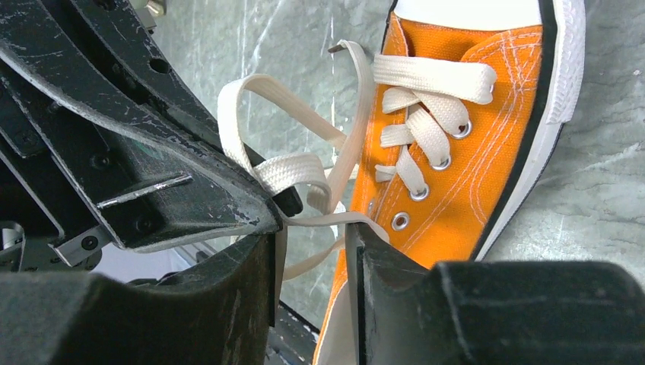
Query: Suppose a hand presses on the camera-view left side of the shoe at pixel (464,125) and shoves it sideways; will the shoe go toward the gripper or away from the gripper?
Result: Away from the gripper
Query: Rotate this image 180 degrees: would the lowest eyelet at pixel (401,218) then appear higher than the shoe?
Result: Yes
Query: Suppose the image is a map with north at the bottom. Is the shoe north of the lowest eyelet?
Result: No
